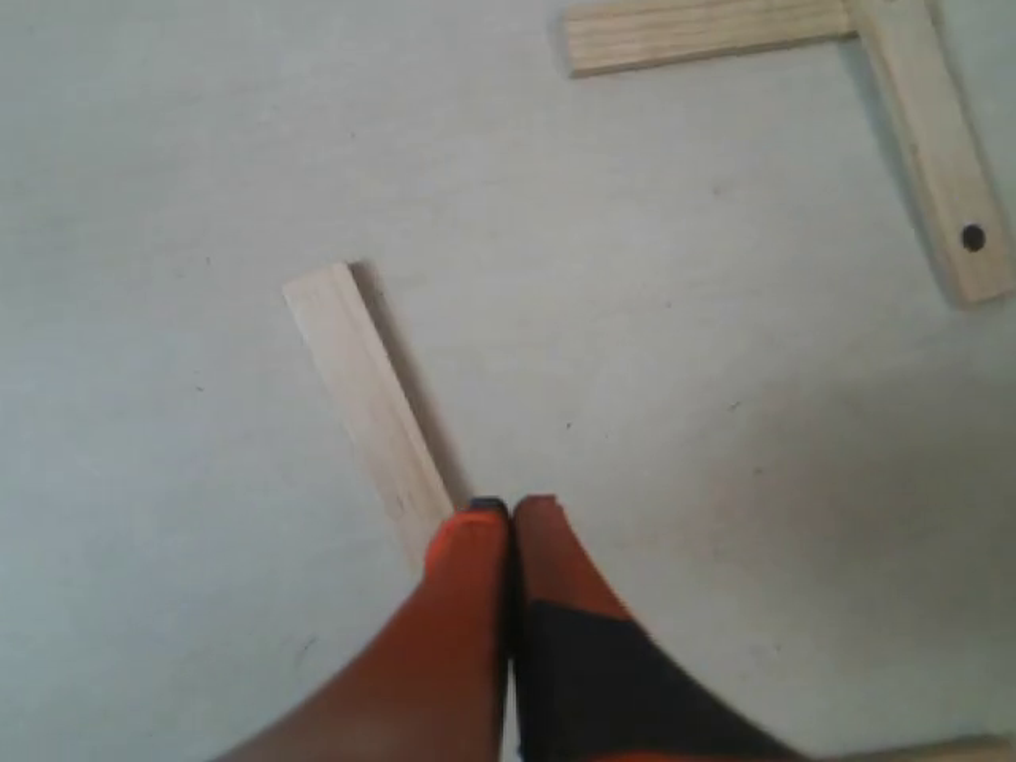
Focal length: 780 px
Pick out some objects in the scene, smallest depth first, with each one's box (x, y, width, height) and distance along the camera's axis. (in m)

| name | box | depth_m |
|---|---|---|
| wooden strip | [284, 265, 168, 303] | 0.202 |
| wooden strip | [851, 0, 165, 305] | 0.221 |

